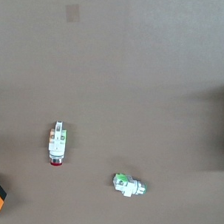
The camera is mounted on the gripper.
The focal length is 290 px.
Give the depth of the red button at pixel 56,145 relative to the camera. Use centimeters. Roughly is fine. 53 cm
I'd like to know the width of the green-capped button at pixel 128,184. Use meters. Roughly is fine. 0.04 m
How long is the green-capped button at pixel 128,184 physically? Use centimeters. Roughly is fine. 7 cm
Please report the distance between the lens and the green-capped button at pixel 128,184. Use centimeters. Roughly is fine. 56 cm
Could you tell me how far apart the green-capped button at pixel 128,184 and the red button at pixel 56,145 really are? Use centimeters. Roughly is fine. 16 cm
